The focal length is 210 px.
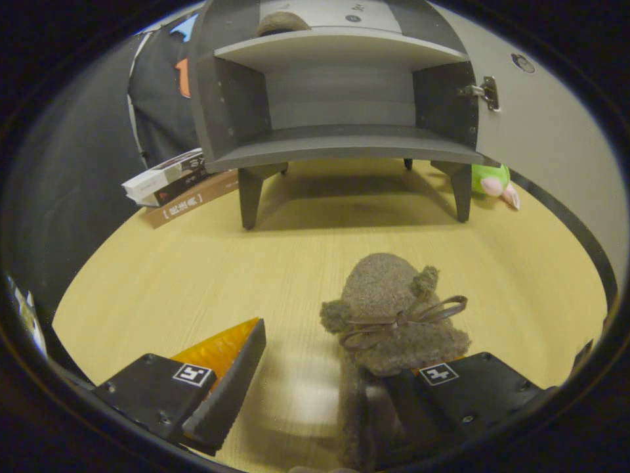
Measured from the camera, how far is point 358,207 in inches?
13.78

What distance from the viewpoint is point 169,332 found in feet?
0.495

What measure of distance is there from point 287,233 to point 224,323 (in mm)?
171

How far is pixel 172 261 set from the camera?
0.853 ft

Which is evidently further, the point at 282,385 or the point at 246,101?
the point at 246,101

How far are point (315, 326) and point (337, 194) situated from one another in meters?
0.300

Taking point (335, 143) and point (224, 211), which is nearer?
point (335, 143)

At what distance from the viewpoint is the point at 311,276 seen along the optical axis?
0.733 ft

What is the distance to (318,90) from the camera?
0.369m

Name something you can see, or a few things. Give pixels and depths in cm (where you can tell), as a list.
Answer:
- green plush toy (494, 180)
- grey shoe cabinet (340, 144): 22.1 cm
- wooden table (182, 276): 23.2 cm
- brown fuzzy shoe (392, 309)

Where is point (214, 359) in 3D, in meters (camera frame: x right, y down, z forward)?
(-0.053, 0.074, 0.084)

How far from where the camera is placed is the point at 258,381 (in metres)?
0.114

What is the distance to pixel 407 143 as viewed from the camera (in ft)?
0.721

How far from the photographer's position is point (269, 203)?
0.389 metres

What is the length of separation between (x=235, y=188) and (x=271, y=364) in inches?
17.47

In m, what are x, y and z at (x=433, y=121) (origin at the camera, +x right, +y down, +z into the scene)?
(0.233, -0.261, 0.303)

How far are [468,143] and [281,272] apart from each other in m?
0.328

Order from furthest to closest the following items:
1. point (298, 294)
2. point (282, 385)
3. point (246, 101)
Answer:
point (246, 101)
point (298, 294)
point (282, 385)
